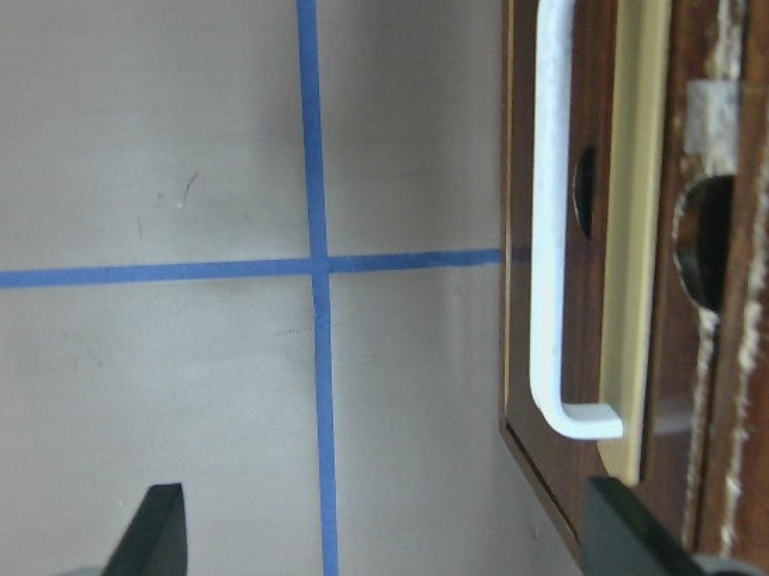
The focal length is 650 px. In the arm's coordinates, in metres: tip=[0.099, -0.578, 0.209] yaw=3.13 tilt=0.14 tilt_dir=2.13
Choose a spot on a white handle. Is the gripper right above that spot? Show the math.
White handle: pixel (553, 203)
Where the gripper would land: (321, 269)
Gap right in the picture ≈ 0.069 m
Gap up in the picture ≈ 0.060 m
Picture right, in the arm's axes = (cos(yaw), sin(yaw)) = (cos(3.13), sin(3.13)) = (-1.000, 0.012)
Picture up, in the arm's axes = (-sin(yaw), cos(yaw)) = (-0.012, -1.000)
Move = gap right · picture right + gap up · picture up = 0.069 · (-1.000, 0.012) + 0.060 · (-0.012, -1.000) = (-0.070, -0.059) m
Goal = tip + move = (0.099, -0.578) + (-0.070, -0.059) = (0.029, -0.637) m
Distance to move = √((-0.070)² + (-0.059)²) = 0.092 m
Lined up (within 0.02 m)? 0.092 ≥ 0.02, so no
